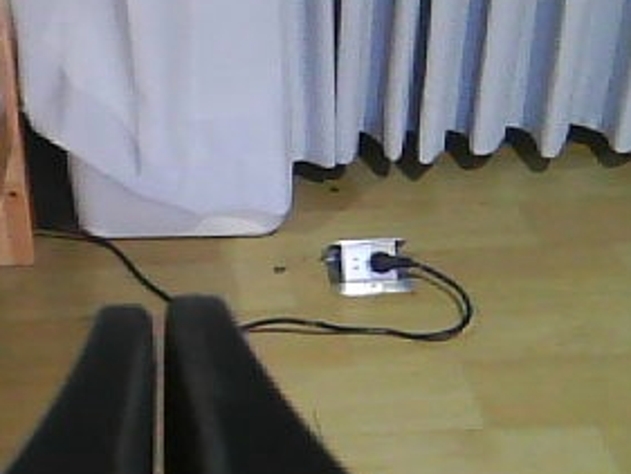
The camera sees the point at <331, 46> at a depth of 5.8ft.
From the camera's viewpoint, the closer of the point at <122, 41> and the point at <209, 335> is the point at <209, 335>.
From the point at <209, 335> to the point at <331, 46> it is 5.5ft.
